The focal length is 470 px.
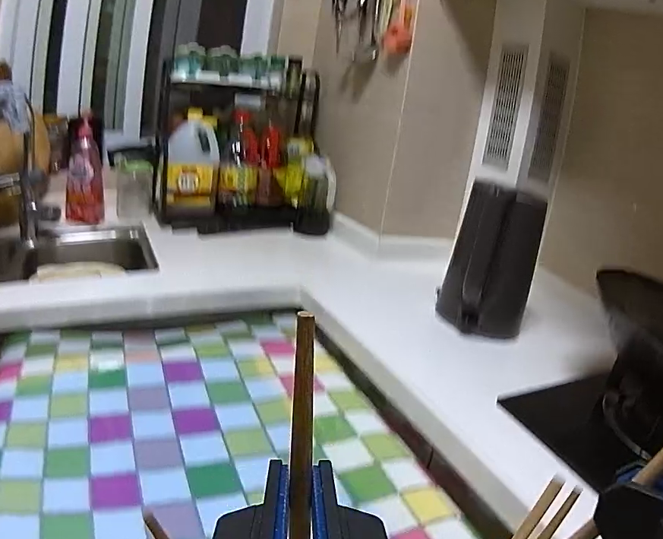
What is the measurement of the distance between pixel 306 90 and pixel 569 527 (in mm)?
1158

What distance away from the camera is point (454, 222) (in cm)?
108.8

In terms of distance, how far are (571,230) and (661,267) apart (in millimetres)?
246

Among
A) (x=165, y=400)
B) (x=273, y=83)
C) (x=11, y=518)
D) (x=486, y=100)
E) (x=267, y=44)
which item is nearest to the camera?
(x=11, y=518)

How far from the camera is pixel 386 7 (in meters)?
0.91

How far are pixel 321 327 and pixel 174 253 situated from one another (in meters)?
0.36

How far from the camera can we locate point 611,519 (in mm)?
88

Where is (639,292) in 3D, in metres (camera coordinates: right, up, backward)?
(0.484, -0.013, -0.621)

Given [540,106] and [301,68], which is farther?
[301,68]

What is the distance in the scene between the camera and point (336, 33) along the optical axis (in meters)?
1.12

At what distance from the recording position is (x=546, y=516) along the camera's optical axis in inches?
14.13

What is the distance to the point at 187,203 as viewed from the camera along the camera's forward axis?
107.6 cm

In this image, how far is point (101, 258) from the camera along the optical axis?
3.257 feet

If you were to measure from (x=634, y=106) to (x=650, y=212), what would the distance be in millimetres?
225

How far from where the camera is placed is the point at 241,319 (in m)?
0.75

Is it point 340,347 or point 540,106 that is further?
point 540,106

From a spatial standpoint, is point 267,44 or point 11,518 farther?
point 267,44

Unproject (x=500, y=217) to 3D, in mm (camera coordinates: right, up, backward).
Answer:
(250, 83, -662)

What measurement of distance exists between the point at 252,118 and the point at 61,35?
24.17 inches

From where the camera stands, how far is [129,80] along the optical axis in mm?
1151

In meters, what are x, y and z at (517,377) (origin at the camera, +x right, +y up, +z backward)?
(0.269, -0.145, -0.621)

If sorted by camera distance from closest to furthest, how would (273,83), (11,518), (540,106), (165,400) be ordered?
(11,518) < (165,400) < (540,106) < (273,83)

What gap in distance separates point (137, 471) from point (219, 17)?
1236 millimetres
